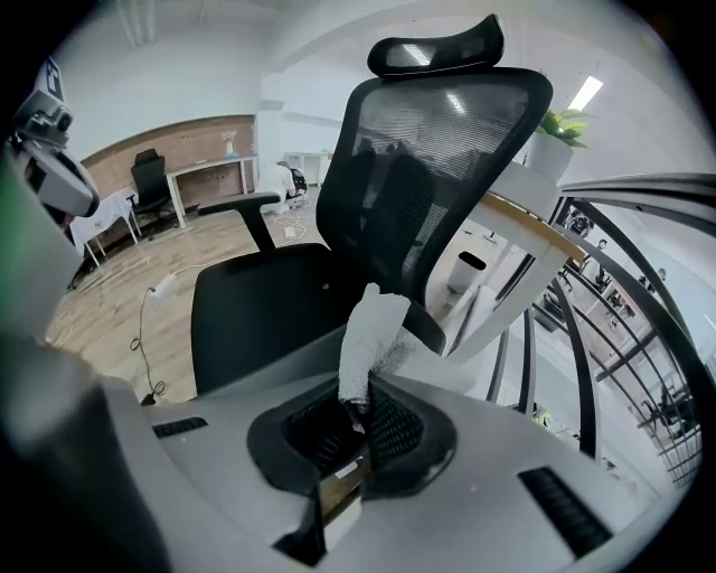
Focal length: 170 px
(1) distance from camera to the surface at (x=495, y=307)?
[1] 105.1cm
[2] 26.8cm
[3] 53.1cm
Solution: 1
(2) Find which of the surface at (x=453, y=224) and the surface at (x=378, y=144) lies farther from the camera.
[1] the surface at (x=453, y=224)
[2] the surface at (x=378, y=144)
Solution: 2
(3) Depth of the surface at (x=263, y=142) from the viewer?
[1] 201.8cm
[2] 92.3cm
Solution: 1
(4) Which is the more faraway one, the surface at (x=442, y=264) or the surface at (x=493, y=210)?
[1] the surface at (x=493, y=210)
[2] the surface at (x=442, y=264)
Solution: 2
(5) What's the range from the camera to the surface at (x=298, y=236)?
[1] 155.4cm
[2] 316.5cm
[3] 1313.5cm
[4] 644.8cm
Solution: 1
